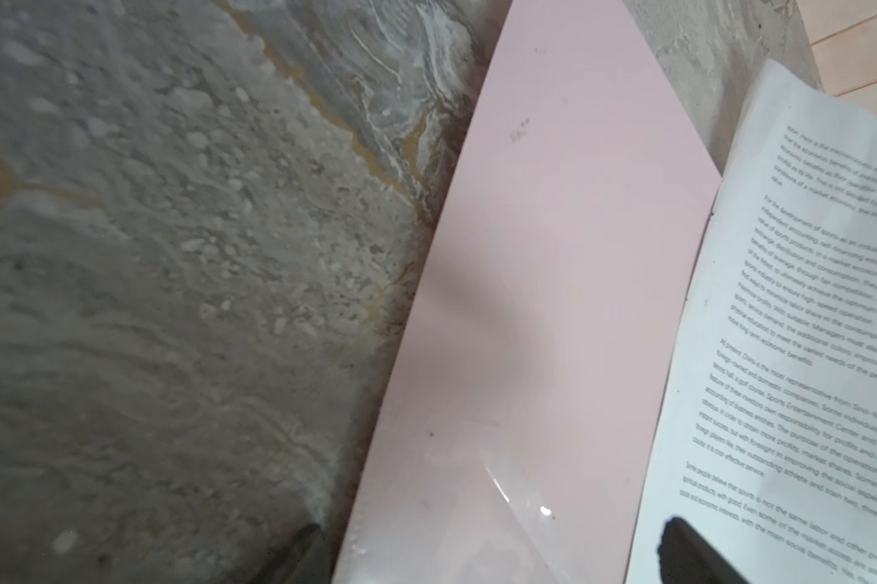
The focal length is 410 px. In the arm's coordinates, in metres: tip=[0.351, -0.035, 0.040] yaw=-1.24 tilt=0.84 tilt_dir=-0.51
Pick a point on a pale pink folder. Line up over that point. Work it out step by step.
Pale pink folder: at (532, 364)
Where the gripper would land: (430, 510)
Offset right in the image ≈ 0.039 m
Offset up in the image ≈ 0.035 m
Image right, in the arm's axes = (cos(yaw), sin(yaw)) = (cos(-1.24), sin(-1.24)) = (0.325, -0.946)
Image up, in the arm's axes = (-sin(yaw), cos(yaw)) = (0.946, 0.325)
Move = offset right * image right + offset up * image up = 0.039 * (0.325, -0.946) + 0.035 * (0.946, 0.325) = (0.046, -0.026) m
Target = tip + move = (0.351, -0.035) + (0.046, -0.026) = (0.397, -0.061) m
Length of the move = sqrt(0.046^2 + (-0.026)^2) = 0.053 m
Lined up before the move (within 0.02 m)? 0.053 >= 0.02, so no
